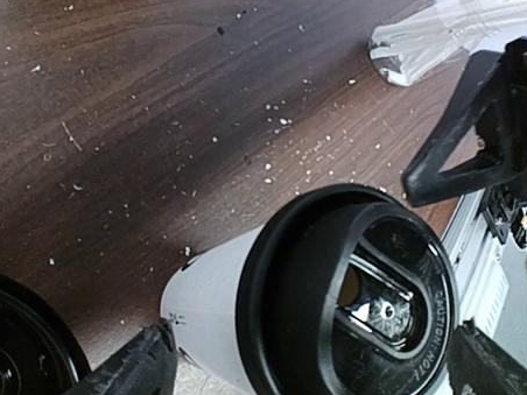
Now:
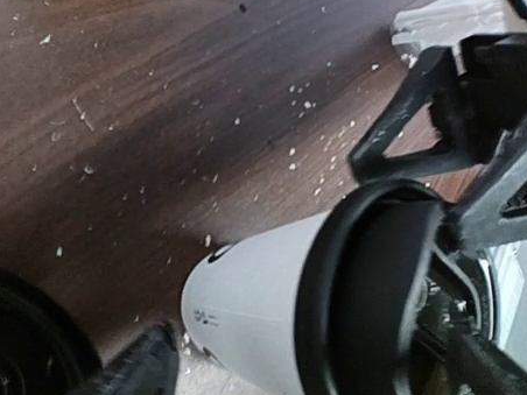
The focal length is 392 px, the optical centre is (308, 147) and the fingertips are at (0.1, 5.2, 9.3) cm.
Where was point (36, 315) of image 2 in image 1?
[31, 317]
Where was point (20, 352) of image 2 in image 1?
[16, 349]
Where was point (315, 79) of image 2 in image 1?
[291, 96]
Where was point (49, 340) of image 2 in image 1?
[43, 340]
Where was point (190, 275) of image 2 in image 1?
[169, 282]
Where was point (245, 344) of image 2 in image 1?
[205, 339]
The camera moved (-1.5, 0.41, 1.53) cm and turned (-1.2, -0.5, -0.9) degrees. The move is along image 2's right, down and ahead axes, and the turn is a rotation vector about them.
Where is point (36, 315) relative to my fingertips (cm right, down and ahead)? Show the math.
Same point in image 1: (31, 317)
Lens distortion: too large to triangulate
Depth by eye ≈ 8.8 cm
Right of the camera ≈ -7.9 cm
Down from the camera ≈ 4.9 cm
From the fingertips = (right, down, depth) - fingertips = (-7.9, 4.9, 8.8) - (0.1, 5.2, 9.3) = (-8.0, -0.3, -0.5) cm
Between the fingers? no
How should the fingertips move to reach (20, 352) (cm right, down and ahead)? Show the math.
Same point in image 1: (16, 349)
Lens distortion: too large to triangulate
Depth by eye ≈ 8.8 cm
Right of the camera ≈ -9.0 cm
Down from the camera ≈ 6.4 cm
From the fingertips = (right, down, depth) - fingertips = (-9.0, 6.4, 8.8) - (0.1, 5.2, 9.3) = (-9.1, 1.2, -0.5) cm
Between the fingers? no
